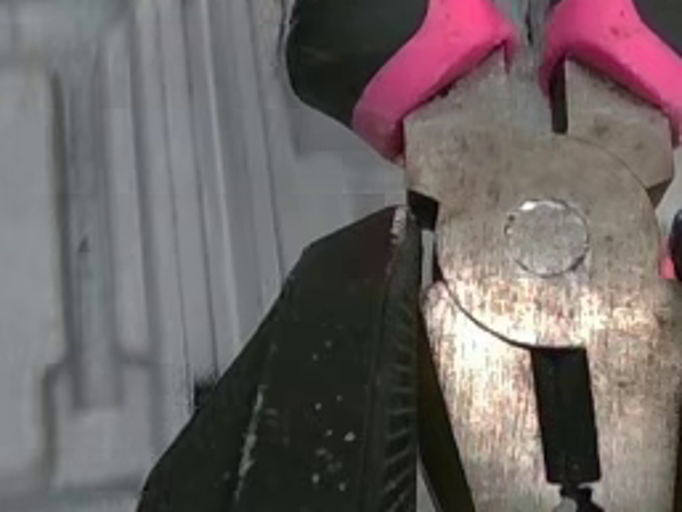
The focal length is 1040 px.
far object the spot at pixel (78, 144) vs the spot at pixel (319, 362): spot at pixel (78, 144)
the spot at pixel (325, 444) distance to camera (centimetres): 6.5
sensor-to-spot at pixel (25, 486) distance (centimetres): 16.5
dist the spot at pixel (319, 362) to the spot at pixel (579, 449) (centimetres): 2.7
lens-to-spot at pixel (57, 202) distance (centimetres): 16.8
